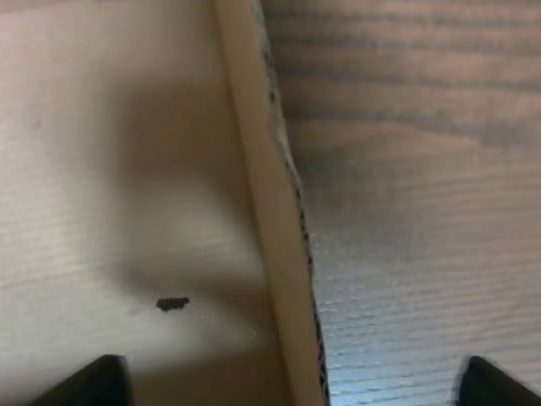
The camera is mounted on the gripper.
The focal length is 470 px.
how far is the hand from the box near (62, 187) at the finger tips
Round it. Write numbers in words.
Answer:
twelve centimetres
